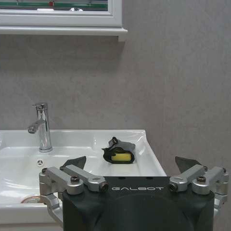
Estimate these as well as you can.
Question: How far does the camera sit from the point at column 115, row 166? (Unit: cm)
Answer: I'd say 61.9 centimeters.

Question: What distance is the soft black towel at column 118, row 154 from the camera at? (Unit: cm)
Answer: 62.5 centimeters, roughly.

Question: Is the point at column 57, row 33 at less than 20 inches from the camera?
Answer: No.

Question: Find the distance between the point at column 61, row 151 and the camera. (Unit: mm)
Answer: The point at column 61, row 151 sits about 748 millimeters away.

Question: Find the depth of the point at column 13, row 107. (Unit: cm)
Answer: I'd estimate 79.7 centimeters.

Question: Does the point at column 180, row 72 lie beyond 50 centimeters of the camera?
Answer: Yes.

